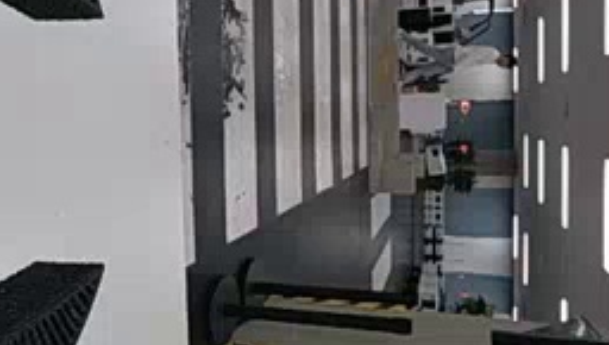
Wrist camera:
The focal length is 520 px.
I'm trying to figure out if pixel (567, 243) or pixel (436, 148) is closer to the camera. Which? Pixel (567, 243)
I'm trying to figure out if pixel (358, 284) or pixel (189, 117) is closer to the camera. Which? Pixel (189, 117)
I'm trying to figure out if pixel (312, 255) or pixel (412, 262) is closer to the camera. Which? Pixel (312, 255)
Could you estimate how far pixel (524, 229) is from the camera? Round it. 41 feet
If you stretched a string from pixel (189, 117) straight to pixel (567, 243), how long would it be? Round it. 24 feet
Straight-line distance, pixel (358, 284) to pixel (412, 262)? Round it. 24 feet
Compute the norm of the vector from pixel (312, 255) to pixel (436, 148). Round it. 33 feet
